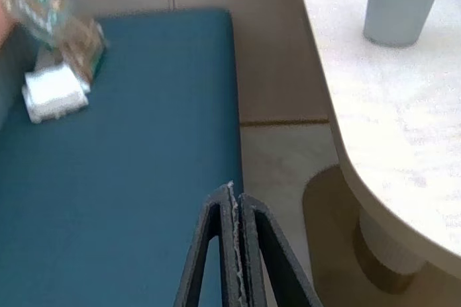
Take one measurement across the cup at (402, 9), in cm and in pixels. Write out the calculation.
True size ≈ 6.2 cm
Edges: (368, 4), (429, 13)
Size in pixels = √((429 − 368)² + (13 − 4)²) = 62 px
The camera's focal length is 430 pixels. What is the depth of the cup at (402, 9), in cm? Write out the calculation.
Distance = focal length × true size ÷ size in pixels = 430 × 6.2 ÷ 62 = 43.0 cm
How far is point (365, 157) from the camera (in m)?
0.349
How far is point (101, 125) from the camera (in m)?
0.919
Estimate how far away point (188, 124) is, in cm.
89.5
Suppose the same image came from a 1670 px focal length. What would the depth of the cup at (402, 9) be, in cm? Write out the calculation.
Distance = focal length × true size ÷ size in pixels = 1670 × 6.2 ÷ 62 = 167.0 cm
